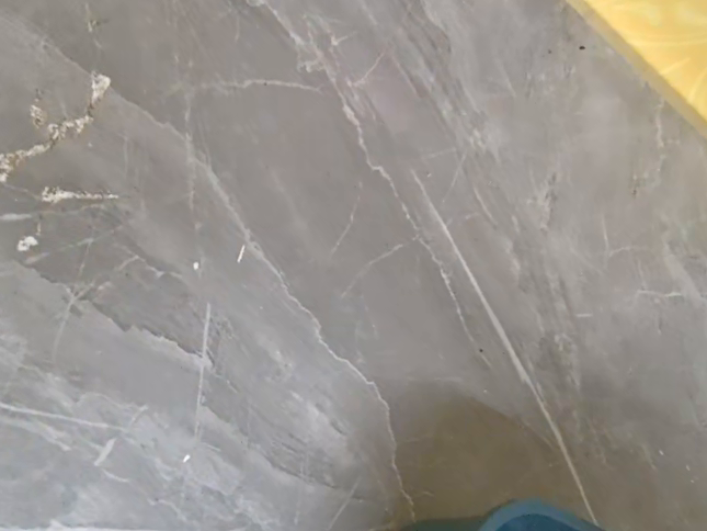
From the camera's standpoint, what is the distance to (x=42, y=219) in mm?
258

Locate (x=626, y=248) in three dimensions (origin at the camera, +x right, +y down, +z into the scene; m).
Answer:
(0.164, -0.005, 0.500)

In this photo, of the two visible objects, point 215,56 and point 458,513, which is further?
point 458,513

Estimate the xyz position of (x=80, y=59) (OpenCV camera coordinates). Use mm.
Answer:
(-107, -74, 283)

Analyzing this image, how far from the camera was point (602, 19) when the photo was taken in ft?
1.85

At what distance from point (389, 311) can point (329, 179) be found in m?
0.07

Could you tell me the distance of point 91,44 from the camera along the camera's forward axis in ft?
0.94

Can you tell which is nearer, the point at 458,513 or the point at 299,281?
the point at 299,281

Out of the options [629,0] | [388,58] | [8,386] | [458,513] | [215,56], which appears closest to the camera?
[8,386]

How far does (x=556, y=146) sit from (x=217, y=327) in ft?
0.86

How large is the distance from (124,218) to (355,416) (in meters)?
0.13

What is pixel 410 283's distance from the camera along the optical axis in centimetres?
37.2

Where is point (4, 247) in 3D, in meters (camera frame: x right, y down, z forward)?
(-0.124, -0.006, 0.246)

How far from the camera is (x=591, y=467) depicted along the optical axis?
43.3cm

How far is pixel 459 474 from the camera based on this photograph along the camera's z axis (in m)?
0.37

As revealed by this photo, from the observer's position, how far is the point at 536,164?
45.7 cm

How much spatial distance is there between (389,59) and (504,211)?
10.1 centimetres

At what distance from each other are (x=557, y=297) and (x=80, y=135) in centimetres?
28.3

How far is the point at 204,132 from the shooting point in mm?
313

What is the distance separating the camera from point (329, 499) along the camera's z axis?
31.3 centimetres

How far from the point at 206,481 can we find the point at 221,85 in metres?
0.16

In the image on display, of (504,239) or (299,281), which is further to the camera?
(504,239)

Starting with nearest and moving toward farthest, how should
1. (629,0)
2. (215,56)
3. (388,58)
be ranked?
(215,56), (388,58), (629,0)
